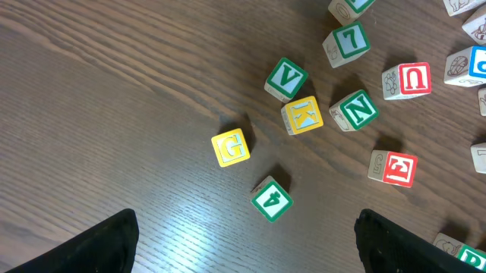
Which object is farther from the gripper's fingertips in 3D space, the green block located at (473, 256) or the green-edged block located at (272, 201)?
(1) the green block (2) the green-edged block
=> (1) the green block
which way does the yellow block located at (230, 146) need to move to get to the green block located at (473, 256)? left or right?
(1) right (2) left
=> (1) right
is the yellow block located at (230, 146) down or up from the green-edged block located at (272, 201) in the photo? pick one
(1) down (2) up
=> (2) up
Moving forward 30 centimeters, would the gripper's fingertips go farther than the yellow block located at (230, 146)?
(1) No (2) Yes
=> (2) Yes
